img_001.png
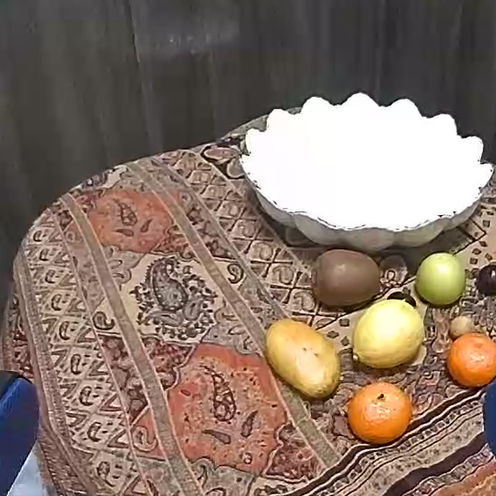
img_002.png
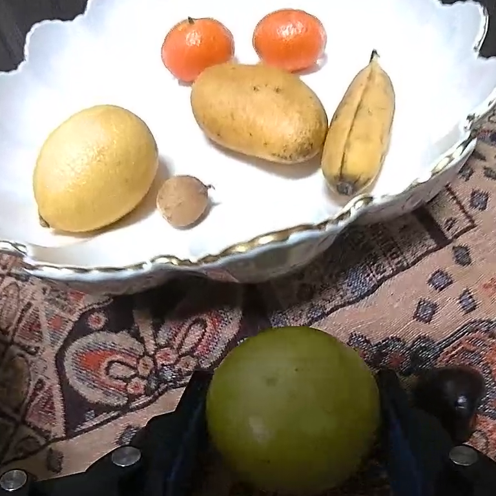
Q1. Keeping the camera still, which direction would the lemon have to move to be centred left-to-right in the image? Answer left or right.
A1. Right.

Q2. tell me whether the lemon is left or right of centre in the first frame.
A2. Right.

